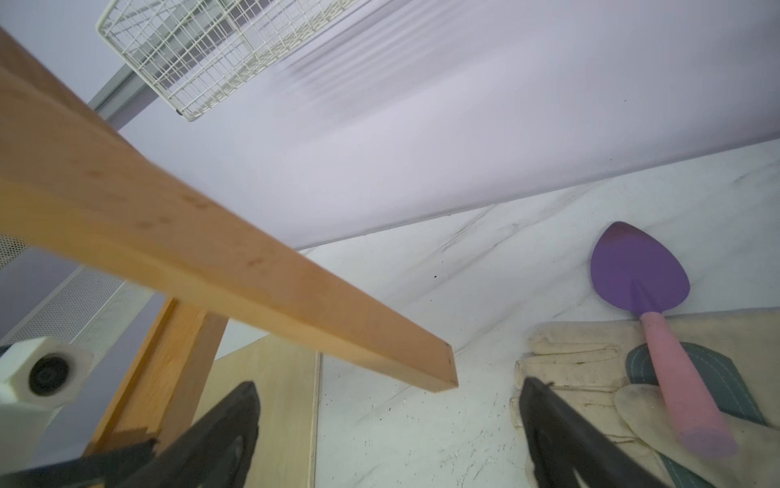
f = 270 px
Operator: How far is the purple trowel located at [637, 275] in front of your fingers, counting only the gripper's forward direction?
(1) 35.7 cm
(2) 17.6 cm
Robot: (2) 17.6 cm
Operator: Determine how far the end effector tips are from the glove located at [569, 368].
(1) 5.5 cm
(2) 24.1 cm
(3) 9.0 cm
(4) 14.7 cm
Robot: (2) 24.1 cm
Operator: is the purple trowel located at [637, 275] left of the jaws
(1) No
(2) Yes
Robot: (1) No
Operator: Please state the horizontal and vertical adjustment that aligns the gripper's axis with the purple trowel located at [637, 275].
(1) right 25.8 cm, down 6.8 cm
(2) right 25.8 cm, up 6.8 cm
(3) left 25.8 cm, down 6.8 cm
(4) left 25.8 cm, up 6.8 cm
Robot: (1) right 25.8 cm, down 6.8 cm
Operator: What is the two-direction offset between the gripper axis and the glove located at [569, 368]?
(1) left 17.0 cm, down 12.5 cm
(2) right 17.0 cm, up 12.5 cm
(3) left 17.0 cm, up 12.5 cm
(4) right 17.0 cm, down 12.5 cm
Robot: (4) right 17.0 cm, down 12.5 cm
